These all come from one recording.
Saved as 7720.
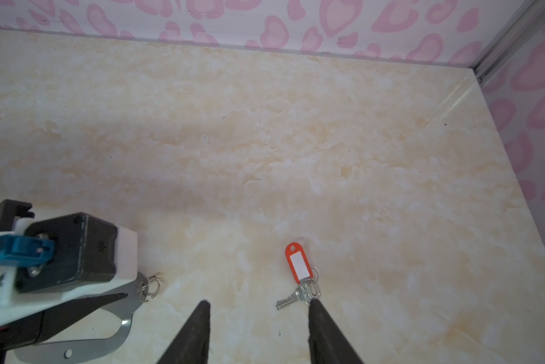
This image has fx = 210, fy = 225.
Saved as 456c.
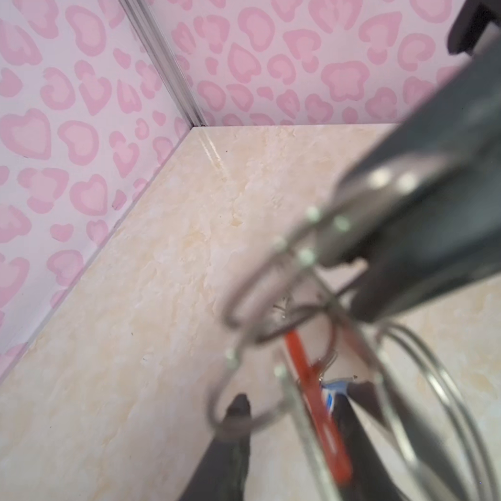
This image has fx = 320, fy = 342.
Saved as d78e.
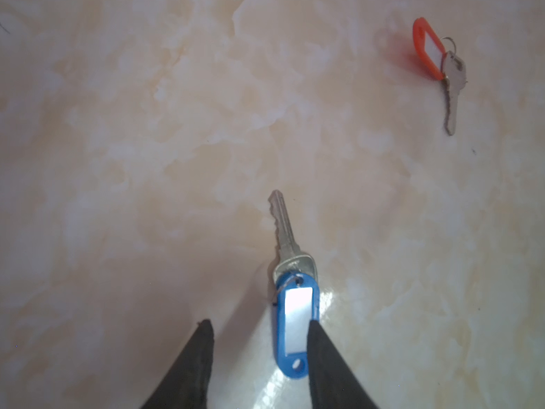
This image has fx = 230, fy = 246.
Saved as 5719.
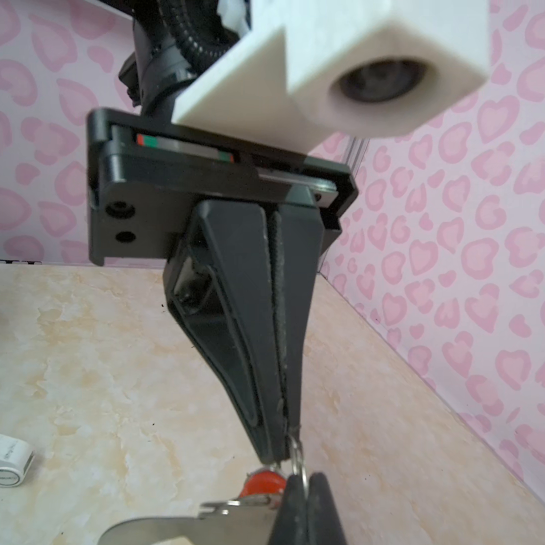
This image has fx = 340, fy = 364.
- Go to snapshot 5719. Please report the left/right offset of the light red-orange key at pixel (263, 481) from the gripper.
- 1.2 centimetres left
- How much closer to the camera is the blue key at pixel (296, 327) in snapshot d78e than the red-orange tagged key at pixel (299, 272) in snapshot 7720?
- 13.1 centimetres
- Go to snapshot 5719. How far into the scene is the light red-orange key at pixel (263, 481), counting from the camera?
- Approximately 11.0 centimetres
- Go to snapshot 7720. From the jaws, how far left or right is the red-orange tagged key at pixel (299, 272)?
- 5.1 centimetres right
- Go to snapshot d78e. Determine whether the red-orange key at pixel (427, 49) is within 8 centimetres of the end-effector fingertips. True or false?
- False
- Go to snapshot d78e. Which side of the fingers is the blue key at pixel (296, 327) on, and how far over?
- 2.0 centimetres right
